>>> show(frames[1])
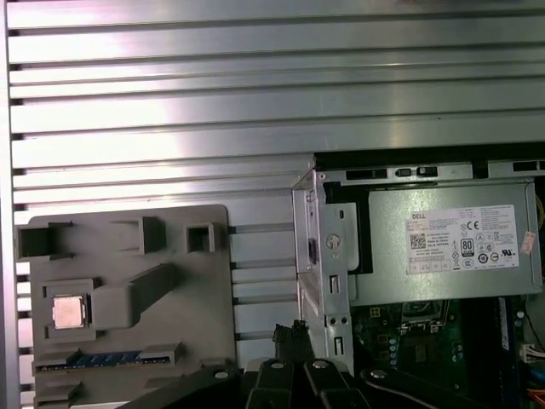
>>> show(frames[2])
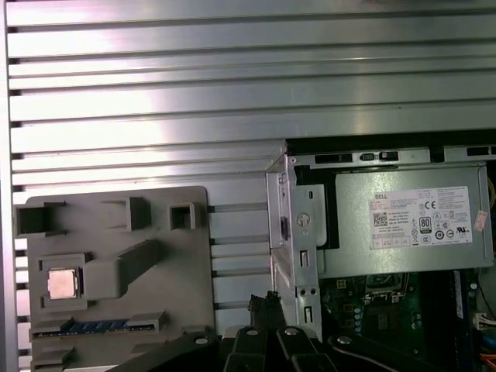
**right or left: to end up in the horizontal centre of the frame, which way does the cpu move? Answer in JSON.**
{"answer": "right"}

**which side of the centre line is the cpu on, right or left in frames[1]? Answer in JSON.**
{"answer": "left"}

